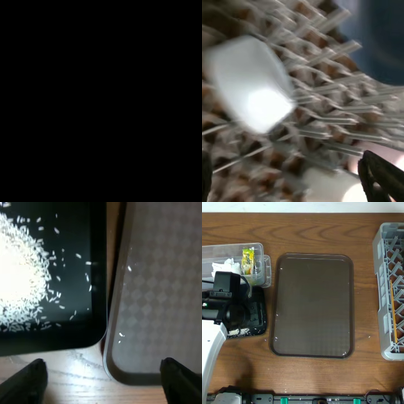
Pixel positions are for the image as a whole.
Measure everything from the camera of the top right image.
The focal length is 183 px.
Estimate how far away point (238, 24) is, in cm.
28.1
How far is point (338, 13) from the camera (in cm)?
29.7
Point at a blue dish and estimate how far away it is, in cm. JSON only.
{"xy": [402, 33], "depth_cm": 24.6}
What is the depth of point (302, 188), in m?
0.29
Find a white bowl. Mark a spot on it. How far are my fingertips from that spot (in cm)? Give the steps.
Where the fingertips would meet: pixel (282, 167), depth ≈ 9.5 cm
White bowl: pixel (251, 84), depth ≈ 17.5 cm
Ahead = object depth - fingertip depth = 17.5 - 9.5 = 8.0 cm
Right of the fingertips ≈ -3.0 cm
Down from the fingertips ≈ -5.0 cm
Distance = √(ahead² + right² + down²) = √(8.0² + (-3.0)² + (-5.0)²) = 9.9 cm
